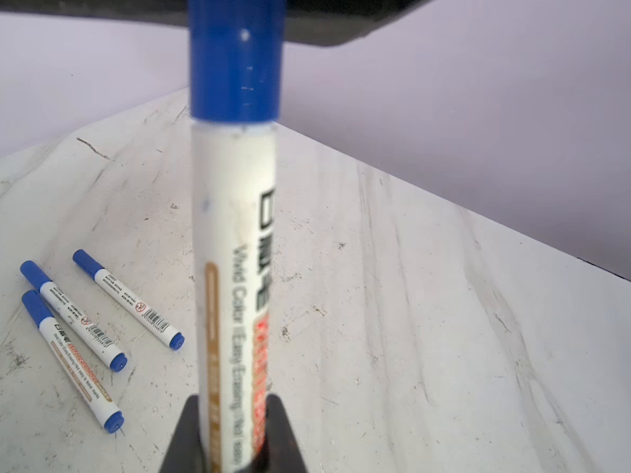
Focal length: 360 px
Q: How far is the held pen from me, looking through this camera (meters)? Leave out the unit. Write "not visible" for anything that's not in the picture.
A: 0.052
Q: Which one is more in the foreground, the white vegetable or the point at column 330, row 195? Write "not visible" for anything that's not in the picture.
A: not visible
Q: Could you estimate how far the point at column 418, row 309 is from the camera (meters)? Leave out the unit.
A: 0.398
